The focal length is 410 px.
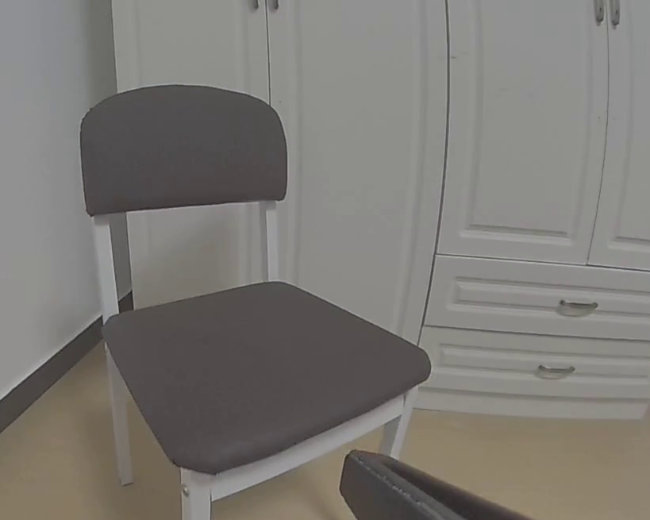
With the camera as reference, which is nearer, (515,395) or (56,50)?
(56,50)

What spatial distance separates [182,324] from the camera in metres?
0.600

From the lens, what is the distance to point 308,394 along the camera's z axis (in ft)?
1.572

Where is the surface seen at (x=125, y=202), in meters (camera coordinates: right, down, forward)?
(-0.301, -0.091, 0.578)

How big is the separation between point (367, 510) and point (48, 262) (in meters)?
1.145

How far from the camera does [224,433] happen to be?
0.394 m

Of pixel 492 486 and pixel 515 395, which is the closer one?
pixel 492 486

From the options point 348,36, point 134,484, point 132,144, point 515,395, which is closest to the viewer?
point 132,144

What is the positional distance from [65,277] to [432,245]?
1005mm

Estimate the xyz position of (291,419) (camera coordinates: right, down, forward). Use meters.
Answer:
(-0.028, 0.169, 0.433)

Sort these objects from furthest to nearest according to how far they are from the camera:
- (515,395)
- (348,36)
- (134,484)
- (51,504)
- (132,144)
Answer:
1. (515,395)
2. (348,36)
3. (134,484)
4. (51,504)
5. (132,144)

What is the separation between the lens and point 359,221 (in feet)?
3.326

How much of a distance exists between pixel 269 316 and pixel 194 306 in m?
0.128

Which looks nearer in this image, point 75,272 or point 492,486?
point 492,486

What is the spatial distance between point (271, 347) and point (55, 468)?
640 millimetres

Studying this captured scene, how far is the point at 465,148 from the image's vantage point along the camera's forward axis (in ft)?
3.137

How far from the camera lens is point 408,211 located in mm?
1003

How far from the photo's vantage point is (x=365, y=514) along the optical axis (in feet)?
0.296

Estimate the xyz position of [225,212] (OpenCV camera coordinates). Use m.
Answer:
(-0.242, -0.119, 1.003)

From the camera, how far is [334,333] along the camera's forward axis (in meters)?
0.629

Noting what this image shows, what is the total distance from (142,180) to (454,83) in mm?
710

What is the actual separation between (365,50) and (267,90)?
0.236 metres

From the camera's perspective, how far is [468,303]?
1066 millimetres
